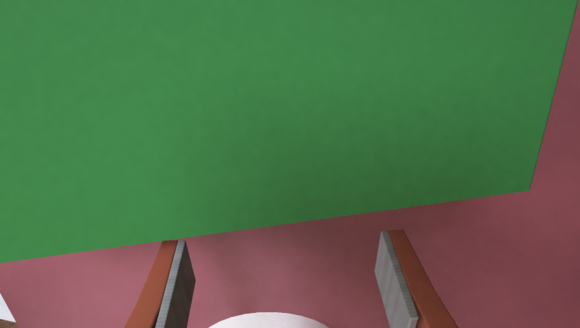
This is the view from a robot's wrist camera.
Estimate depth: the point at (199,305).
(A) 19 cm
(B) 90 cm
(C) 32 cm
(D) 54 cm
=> (A) 19 cm
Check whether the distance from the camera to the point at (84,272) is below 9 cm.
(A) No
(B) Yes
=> (A) No
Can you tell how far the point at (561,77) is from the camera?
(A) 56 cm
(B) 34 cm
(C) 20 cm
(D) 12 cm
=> (D) 12 cm
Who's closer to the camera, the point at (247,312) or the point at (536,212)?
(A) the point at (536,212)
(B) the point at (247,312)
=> (A) the point at (536,212)
